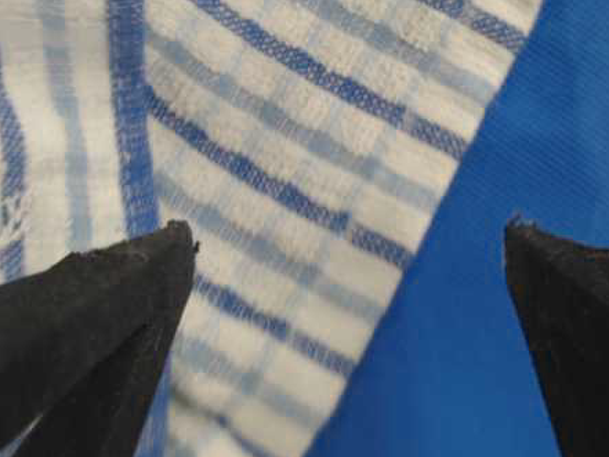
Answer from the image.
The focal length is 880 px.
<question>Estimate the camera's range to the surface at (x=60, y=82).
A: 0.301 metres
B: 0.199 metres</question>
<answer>B</answer>
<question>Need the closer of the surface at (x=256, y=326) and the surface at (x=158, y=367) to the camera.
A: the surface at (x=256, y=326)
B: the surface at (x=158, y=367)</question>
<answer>B</answer>
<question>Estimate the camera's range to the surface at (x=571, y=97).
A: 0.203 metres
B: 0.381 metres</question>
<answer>A</answer>
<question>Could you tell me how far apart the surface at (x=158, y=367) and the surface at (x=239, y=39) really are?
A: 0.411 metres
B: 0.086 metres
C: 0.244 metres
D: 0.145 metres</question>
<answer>B</answer>
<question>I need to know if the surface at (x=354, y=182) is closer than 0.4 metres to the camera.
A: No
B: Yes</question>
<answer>B</answer>
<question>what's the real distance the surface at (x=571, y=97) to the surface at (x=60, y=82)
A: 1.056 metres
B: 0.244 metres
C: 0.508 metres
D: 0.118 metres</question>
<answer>D</answer>
